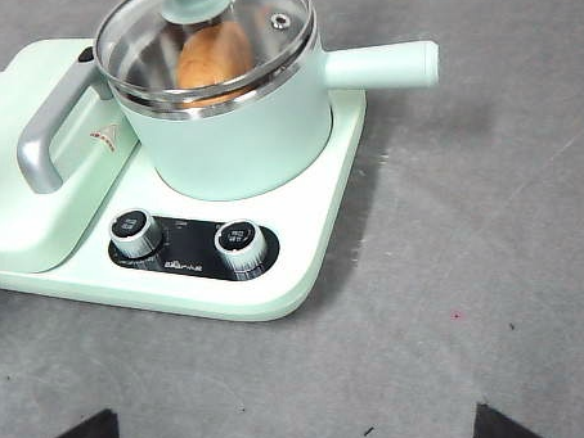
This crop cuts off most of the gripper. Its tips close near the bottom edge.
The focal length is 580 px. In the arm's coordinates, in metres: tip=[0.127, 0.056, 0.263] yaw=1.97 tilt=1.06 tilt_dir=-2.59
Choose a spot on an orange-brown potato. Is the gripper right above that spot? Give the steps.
Orange-brown potato: pixel (215, 58)
Going straight down, the gripper lands: below the picture
Error right in the picture ≈ -0.083 m
Error up in the picture ≈ 0.330 m
Picture right, in the arm's axes = (cos(yaw), sin(yaw)) = (cos(1.97), sin(1.97)) = (-0.389, 0.921)
Picture up, in the arm's axes = (-sin(yaw), cos(yaw)) = (-0.921, -0.389)
Move = error right * picture right + error up * picture up = -0.083 * (-0.389, 0.921) + 0.330 * (-0.921, -0.389) = (-0.272, -0.205) m
Target = tip + move = (0.127, 0.056) + (-0.272, -0.205) = (-0.145, -0.149) m
Length of the move = sqrt((-0.272)^2 + (-0.205)^2) = 0.341 m
Lined up (within 0.02 m)? 0.341 >= 0.02, so no
